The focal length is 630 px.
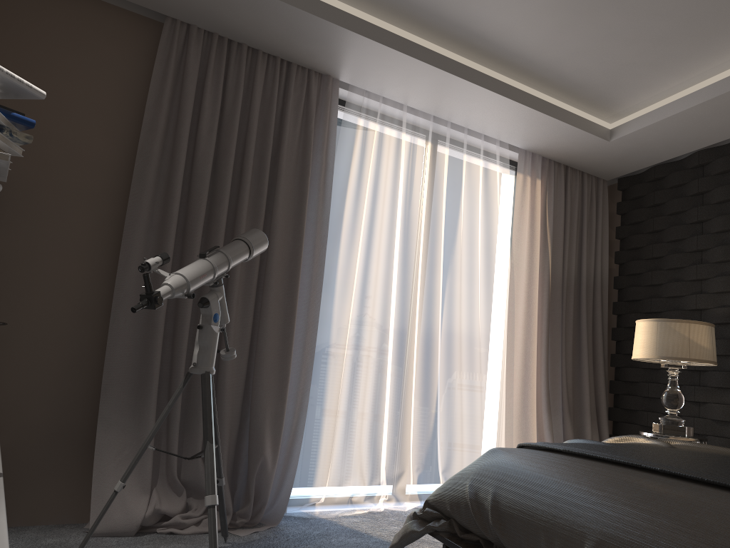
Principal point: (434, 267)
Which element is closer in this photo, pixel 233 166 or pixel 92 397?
pixel 92 397

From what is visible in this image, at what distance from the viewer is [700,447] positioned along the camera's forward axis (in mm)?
2331

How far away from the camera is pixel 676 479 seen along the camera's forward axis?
5.60 ft

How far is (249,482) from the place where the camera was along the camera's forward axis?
3.06 metres

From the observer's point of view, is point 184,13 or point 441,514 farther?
point 184,13

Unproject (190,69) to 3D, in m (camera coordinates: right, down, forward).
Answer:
(-1.25, -1.02, 3.23)

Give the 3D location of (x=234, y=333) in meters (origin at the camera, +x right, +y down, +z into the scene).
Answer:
(-1.01, 0.33, 3.17)

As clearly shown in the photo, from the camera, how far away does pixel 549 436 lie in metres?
4.29

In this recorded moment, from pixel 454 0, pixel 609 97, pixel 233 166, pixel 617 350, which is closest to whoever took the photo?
pixel 454 0

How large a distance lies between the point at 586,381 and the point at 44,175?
11.8 ft

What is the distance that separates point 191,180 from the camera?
10.5ft

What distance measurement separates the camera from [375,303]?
3811 mm

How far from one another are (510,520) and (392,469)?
1994mm

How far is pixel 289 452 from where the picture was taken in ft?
10.8

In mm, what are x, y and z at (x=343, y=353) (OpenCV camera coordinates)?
(-525, 495, 3622)

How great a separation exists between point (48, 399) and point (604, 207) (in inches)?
158

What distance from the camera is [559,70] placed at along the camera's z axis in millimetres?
3781

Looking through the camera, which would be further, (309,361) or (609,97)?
(609,97)

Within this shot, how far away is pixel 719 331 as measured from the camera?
3.98 metres

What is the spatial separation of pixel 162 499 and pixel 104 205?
1.42m

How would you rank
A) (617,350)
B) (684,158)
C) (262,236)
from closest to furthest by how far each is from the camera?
(262,236), (684,158), (617,350)

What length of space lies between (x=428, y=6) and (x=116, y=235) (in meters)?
1.95

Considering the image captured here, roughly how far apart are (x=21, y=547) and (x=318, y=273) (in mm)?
1799
